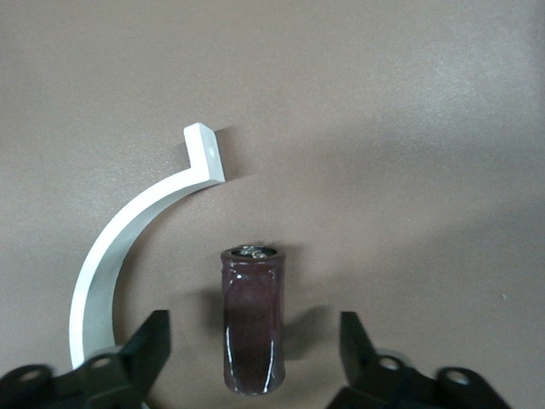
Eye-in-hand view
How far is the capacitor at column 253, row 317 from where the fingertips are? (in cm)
2.5 centimetres
